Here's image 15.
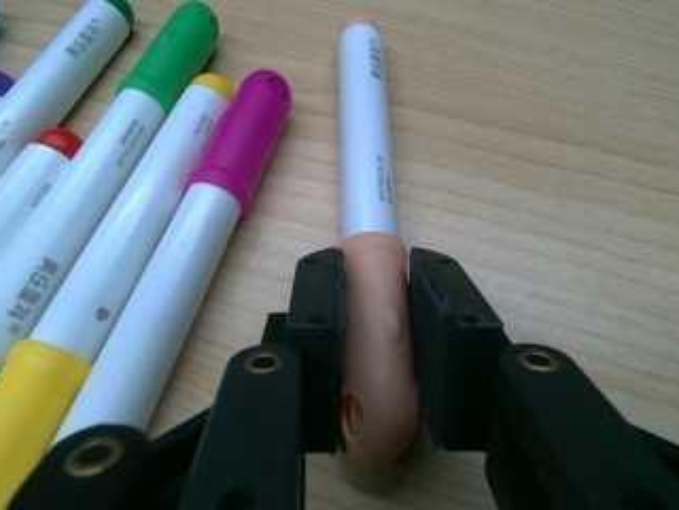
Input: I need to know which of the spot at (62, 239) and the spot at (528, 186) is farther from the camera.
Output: Looks like the spot at (528, 186).
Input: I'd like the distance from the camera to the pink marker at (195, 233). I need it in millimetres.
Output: About 112 mm from the camera.
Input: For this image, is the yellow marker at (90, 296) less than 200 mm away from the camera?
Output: yes
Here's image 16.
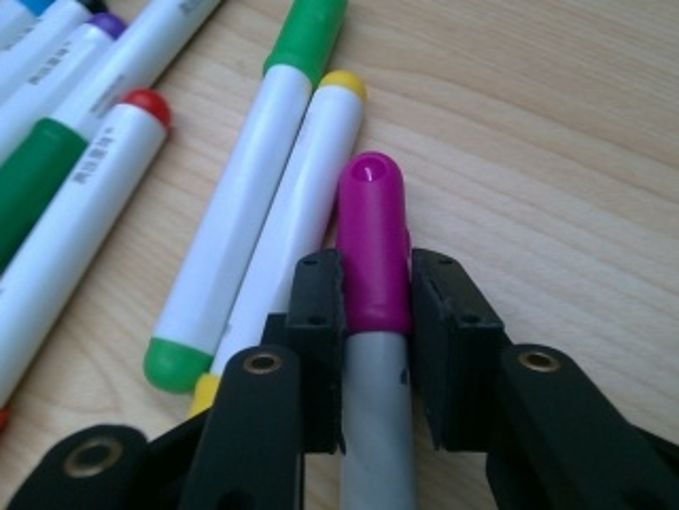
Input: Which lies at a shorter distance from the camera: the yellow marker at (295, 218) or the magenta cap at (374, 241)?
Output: The magenta cap, by the look of it.
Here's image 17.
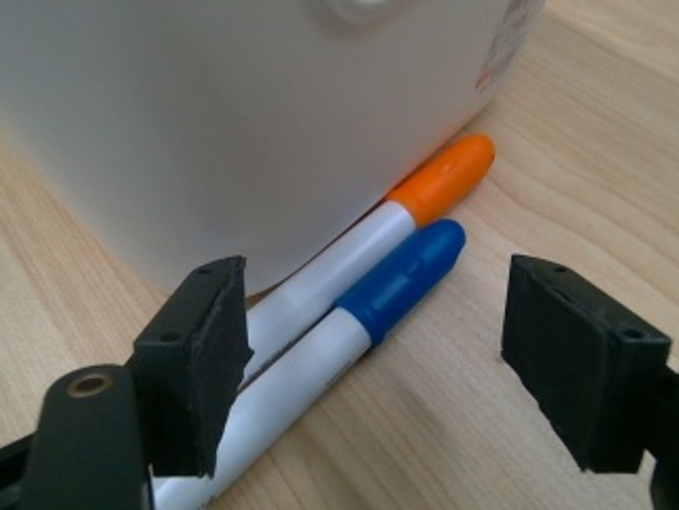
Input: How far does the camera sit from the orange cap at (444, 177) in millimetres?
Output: Maybe 150 mm.
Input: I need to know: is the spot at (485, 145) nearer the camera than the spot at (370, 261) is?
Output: no
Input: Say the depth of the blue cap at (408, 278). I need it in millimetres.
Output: 132 mm.
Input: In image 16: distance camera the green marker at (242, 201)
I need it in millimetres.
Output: Approximately 119 mm.
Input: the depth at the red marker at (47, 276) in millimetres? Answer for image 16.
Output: Around 111 mm.
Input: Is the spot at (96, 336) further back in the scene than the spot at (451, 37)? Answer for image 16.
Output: no
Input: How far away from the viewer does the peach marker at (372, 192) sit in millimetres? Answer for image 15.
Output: The depth is 101 mm.
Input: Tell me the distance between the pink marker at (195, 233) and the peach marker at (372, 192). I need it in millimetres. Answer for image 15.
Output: About 44 mm.
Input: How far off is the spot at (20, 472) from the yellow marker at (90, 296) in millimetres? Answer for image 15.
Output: About 37 mm, straight-line.
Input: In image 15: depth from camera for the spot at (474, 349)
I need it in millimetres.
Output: Close to 68 mm.
